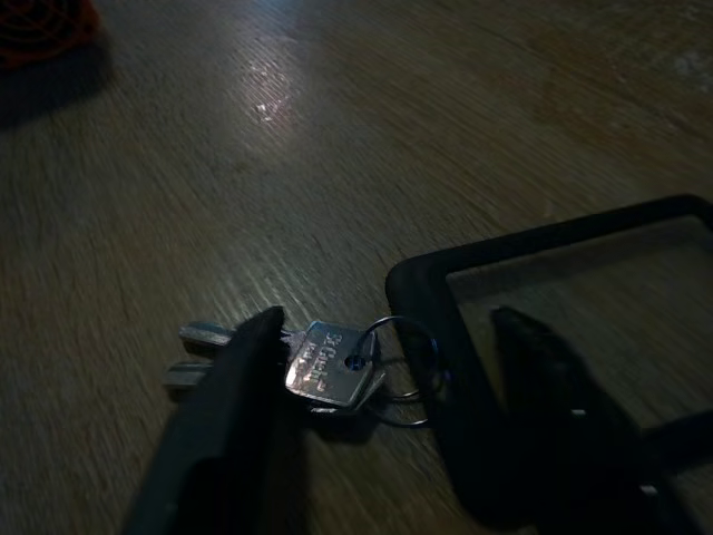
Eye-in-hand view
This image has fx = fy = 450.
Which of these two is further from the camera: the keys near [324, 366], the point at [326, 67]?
That's the point at [326, 67].
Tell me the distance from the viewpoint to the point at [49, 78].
Its depth is about 8.4 inches.
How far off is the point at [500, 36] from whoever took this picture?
Maybe 8.7 inches.
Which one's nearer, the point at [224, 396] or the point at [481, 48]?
The point at [224, 396] is nearer the lens.
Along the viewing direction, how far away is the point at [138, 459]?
That's 4.1 inches.
